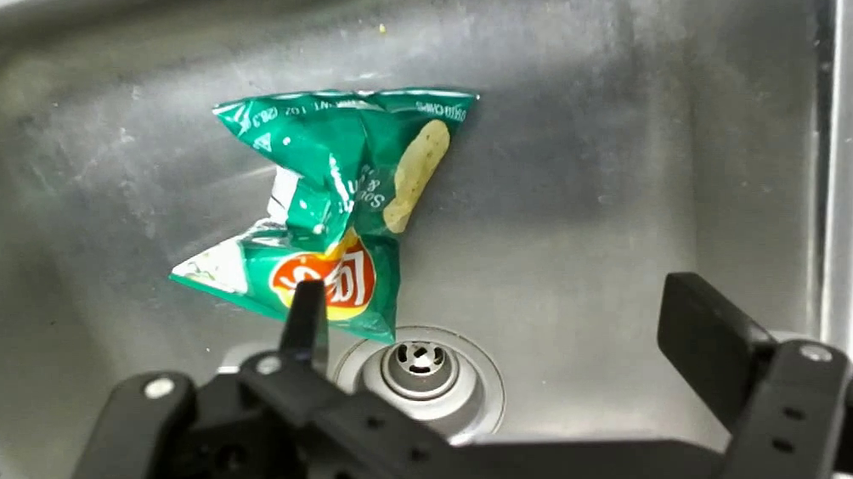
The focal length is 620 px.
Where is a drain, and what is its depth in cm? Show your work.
Pixel: (433, 374)
Edge pixels: (362, 342), (502, 412)
Size in pixels = sqrt((502 - 362)**2 + (412 - 342)**2) = 157 px
Real size ~ 10.7 cm
Depth = focal length * real size / size in pixels = 620 * 10.7 / 157 = 42.3 cm
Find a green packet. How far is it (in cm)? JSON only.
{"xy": [354, 144], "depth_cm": 28.2}
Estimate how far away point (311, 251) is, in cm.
29.4
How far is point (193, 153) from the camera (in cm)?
35.1
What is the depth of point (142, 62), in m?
0.328
